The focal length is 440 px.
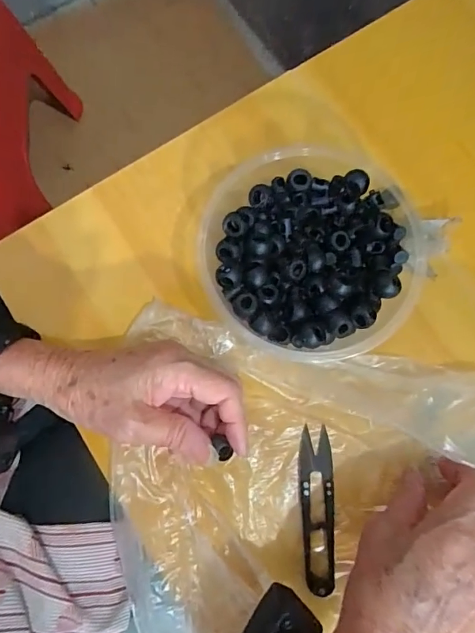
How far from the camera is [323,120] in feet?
1.234

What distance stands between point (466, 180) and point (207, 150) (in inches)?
13.76

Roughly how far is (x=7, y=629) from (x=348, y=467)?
9.42 inches

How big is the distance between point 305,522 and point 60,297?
24.1 cm

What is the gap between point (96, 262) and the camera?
337 millimetres

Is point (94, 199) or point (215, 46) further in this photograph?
point (215, 46)

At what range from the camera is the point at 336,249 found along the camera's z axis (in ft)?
1.011

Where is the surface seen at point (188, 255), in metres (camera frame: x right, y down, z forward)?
(-0.038, -0.047, 0.339)

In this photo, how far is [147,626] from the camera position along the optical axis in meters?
0.261

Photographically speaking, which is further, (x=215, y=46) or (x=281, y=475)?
(x=215, y=46)

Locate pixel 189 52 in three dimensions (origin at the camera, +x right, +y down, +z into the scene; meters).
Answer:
(-0.112, -0.620, 1.025)

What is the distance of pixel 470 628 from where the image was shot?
21.3 centimetres

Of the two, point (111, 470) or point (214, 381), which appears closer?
point (214, 381)

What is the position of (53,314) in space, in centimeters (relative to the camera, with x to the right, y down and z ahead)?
(-13.9, -0.2, 32.9)

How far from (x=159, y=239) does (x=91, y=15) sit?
3.145 feet

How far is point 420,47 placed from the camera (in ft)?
1.352

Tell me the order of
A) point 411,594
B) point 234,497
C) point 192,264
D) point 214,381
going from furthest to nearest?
point 192,264 → point 234,497 → point 214,381 → point 411,594

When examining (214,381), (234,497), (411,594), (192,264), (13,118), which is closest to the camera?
(411,594)

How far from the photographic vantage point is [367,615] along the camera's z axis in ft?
0.703

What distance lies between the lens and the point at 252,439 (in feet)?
1.000

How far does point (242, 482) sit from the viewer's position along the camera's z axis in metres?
0.298

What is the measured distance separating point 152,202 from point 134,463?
0.198 m

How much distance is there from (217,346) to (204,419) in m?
0.051
